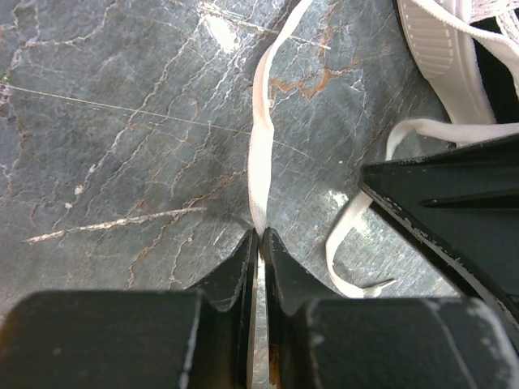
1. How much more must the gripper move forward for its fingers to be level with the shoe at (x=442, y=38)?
The axial distance from the jaws to the shoe at (x=442, y=38) is 5.5 centimetres.
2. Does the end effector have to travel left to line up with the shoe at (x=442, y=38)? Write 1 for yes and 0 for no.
0
